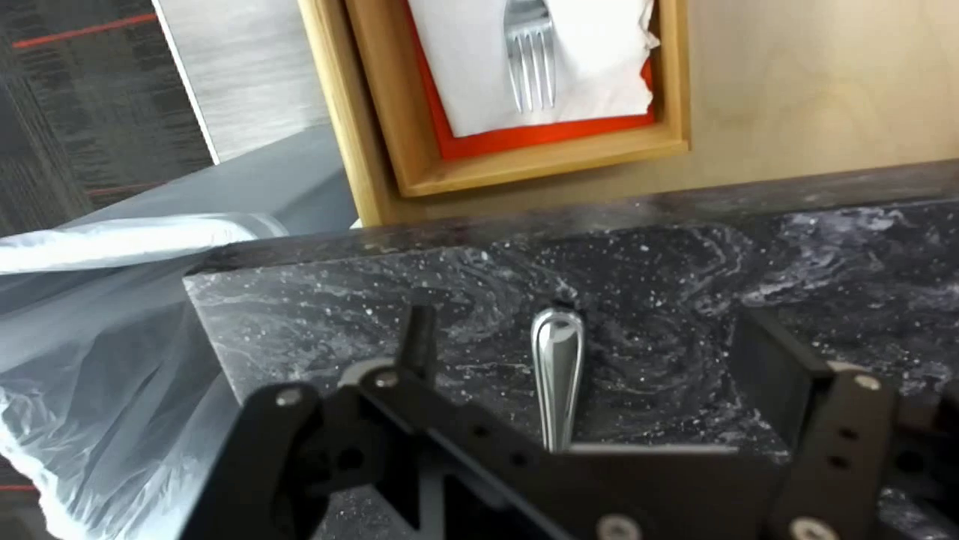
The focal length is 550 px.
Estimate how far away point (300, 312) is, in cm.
23.4
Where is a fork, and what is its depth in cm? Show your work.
Pixel: (530, 63)
Edges: (507, 58), (555, 51)
Size in the image = √((555 - 507)² + (58 - 51)²) = 49 px
Real size ≈ 2.7 cm
Depth = focal length × real size / size in the image = 550 × 2.7 / 49 = 30.3 cm
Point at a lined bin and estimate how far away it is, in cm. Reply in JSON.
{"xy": [98, 322], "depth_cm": 64.2}
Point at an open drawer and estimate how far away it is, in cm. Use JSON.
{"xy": [809, 90], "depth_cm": 30.8}
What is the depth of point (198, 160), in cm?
117.4
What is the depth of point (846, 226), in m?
0.185
